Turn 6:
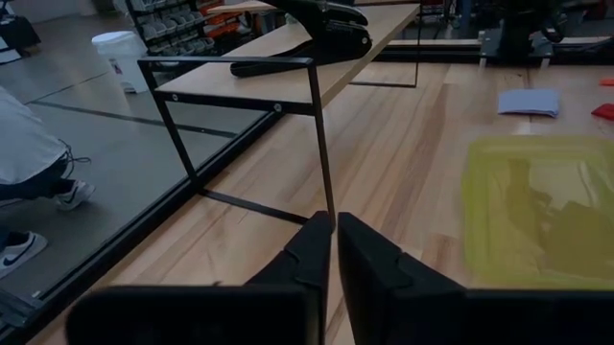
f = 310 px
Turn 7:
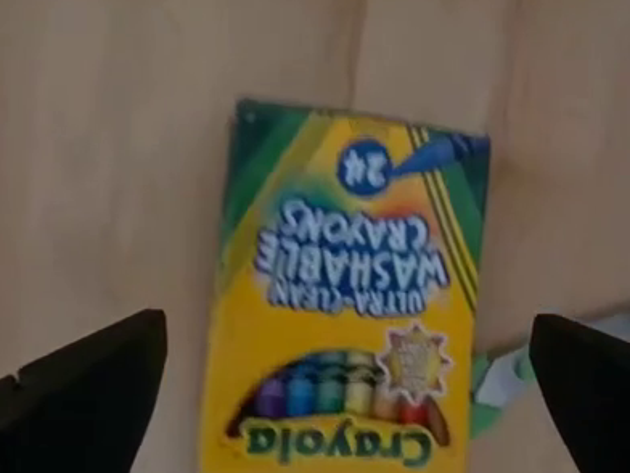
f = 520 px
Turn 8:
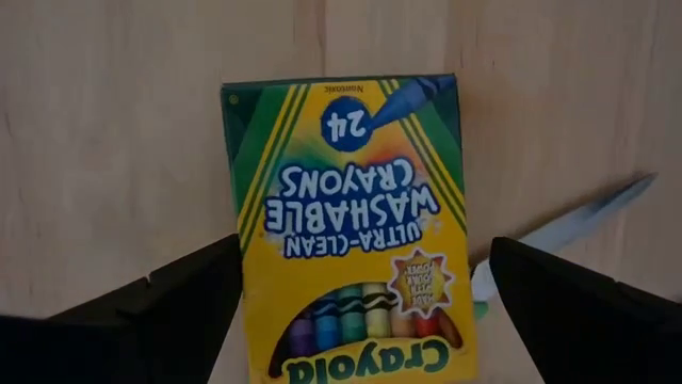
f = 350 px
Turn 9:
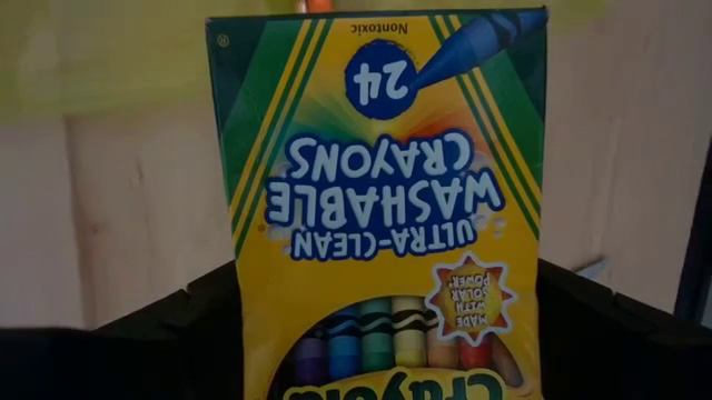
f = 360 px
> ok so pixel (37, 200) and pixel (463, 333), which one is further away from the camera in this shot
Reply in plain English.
Pixel (37, 200) is the farther one.
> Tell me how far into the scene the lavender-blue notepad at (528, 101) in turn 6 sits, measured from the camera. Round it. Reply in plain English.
I'd estimate 49 centimeters.
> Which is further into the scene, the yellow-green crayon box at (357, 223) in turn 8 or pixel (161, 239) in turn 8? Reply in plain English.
It would be pixel (161, 239) in turn 8.
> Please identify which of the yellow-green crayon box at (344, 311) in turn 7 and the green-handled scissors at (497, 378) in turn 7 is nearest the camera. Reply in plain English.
The yellow-green crayon box is closest.
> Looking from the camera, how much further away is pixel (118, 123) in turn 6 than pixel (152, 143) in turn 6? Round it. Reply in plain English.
by 36 centimeters
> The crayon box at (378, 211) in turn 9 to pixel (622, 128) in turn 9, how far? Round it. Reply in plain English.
They're about 20 centimeters apart.
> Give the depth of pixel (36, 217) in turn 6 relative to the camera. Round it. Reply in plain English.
It's about 158 centimeters away.
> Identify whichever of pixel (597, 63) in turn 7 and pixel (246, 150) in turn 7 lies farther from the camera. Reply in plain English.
That would be pixel (597, 63) in turn 7.
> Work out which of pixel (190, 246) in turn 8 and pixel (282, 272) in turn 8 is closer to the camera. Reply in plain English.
Pixel (282, 272) in turn 8.
